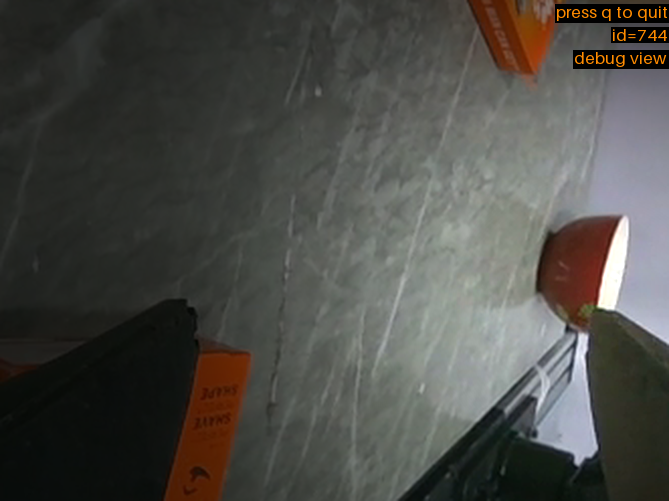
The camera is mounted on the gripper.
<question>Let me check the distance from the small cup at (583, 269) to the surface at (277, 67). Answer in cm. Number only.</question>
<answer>45.6</answer>
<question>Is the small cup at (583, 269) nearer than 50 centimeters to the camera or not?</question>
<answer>Nope</answer>
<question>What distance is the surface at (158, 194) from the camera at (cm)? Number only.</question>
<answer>25.7</answer>
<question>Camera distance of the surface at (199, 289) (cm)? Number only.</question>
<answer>28.6</answer>
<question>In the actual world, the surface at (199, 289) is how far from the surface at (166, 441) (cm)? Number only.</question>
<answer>15.1</answer>
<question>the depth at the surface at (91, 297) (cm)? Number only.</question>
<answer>24.2</answer>
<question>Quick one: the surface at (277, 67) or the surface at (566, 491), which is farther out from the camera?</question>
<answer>surface at (566, 491)</answer>
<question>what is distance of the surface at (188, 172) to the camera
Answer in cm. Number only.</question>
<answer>26.7</answer>
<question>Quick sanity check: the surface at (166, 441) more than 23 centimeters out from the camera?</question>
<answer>Nope</answer>
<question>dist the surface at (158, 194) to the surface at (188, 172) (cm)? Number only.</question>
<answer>1.5</answer>
